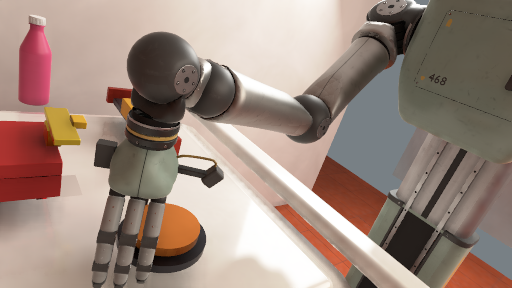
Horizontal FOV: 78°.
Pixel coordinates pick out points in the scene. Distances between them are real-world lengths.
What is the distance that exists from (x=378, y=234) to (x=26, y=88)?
1037 mm

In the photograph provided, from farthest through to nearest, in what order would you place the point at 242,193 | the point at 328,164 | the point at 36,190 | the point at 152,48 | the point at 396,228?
the point at 328,164, the point at 396,228, the point at 242,193, the point at 36,190, the point at 152,48

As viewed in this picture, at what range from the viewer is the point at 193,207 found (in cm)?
62.1

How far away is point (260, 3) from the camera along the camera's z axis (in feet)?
5.082

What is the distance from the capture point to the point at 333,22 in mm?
1896

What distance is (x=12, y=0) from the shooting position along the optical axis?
1.020 meters

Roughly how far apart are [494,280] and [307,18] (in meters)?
2.438

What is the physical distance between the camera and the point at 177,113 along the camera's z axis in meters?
0.340

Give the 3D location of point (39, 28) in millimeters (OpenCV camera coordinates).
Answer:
(-526, -280, 768)

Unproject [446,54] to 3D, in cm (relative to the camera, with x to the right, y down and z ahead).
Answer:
(37.1, -17.4, 61.7)

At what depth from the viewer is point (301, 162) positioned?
7.847 ft

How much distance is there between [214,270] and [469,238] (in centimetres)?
67.9

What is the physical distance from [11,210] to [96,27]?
92.3 cm

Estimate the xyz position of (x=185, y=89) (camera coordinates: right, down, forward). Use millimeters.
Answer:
(-75, -58, 336)

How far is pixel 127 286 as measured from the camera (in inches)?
16.61

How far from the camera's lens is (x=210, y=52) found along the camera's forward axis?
1.517 m

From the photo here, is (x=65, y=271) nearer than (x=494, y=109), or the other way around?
(x=65, y=271)

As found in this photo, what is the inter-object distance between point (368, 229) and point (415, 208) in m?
1.849

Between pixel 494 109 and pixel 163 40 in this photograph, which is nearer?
pixel 163 40

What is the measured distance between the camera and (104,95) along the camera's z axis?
4.350 ft

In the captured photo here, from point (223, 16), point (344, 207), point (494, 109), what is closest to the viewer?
point (494, 109)

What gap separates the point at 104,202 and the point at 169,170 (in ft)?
0.839

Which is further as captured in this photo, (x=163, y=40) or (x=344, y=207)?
(x=344, y=207)
